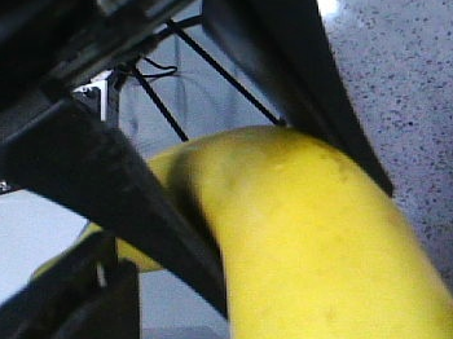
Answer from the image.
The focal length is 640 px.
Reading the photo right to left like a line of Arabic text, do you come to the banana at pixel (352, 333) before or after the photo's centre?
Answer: Before.
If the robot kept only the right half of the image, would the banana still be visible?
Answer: Yes.
